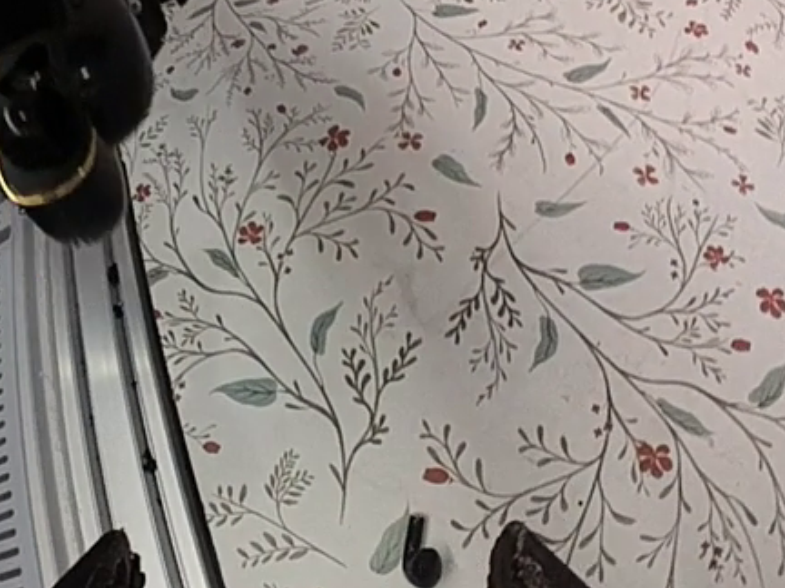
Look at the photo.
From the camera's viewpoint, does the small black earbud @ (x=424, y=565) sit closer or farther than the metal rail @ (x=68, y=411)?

Closer.

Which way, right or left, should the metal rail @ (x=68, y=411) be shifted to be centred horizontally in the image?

Right.

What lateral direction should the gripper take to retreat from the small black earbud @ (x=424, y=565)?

Left.

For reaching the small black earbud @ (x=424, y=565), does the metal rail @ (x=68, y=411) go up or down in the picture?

Down.

